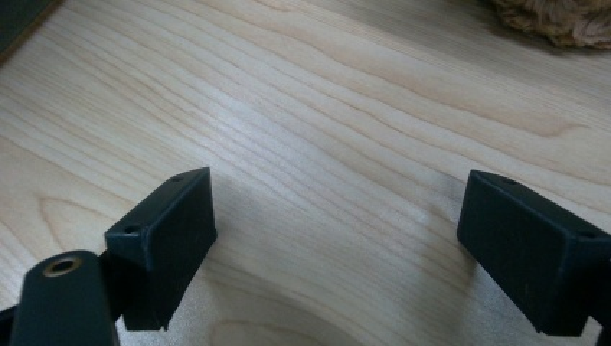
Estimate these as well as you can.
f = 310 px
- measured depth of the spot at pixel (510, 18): 144 mm
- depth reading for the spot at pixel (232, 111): 128 mm
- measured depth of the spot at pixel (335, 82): 134 mm
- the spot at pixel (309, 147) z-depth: 121 mm
